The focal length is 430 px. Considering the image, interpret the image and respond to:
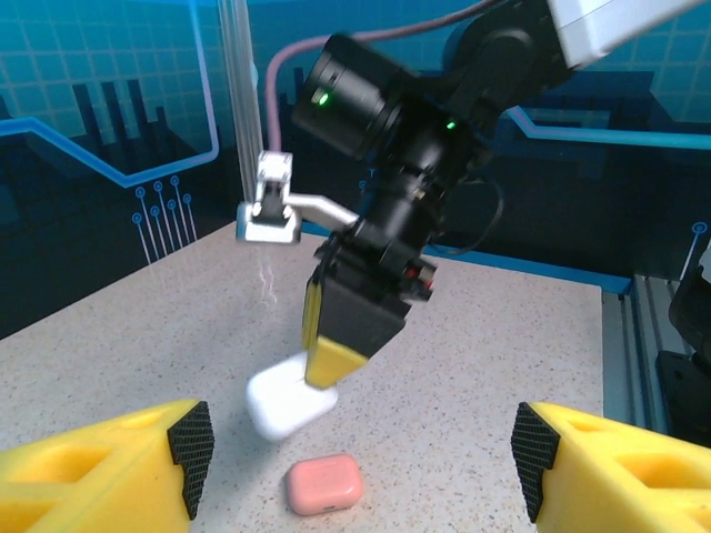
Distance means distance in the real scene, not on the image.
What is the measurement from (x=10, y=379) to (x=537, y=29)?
0.62 meters

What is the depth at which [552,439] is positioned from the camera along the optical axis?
0.07 meters

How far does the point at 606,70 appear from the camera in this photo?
0.59m

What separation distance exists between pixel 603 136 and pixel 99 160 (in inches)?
29.24

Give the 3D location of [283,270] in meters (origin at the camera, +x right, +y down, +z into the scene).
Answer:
(-0.118, 0.007, 0.717)

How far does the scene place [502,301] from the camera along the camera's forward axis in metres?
0.61

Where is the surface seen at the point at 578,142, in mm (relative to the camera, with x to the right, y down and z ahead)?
(331, -183, 637)

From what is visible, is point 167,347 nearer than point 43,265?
Yes

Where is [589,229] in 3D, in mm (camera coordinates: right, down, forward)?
(369, -58, 678)

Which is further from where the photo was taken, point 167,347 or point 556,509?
point 167,347

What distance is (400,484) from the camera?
0.36 m

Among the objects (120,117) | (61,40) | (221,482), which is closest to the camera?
(221,482)

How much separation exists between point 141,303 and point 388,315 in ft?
1.63

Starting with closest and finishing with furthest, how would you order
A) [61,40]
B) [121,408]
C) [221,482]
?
[221,482] → [121,408] → [61,40]

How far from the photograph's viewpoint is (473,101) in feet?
0.85

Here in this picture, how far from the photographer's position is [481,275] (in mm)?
683

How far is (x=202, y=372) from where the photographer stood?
49.5 cm

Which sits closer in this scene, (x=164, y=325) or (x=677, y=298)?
(x=677, y=298)

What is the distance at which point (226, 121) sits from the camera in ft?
2.78

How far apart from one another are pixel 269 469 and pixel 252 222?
0.773 ft

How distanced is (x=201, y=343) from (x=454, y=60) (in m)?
0.44

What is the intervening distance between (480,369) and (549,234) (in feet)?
1.08

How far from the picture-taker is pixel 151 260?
754 mm
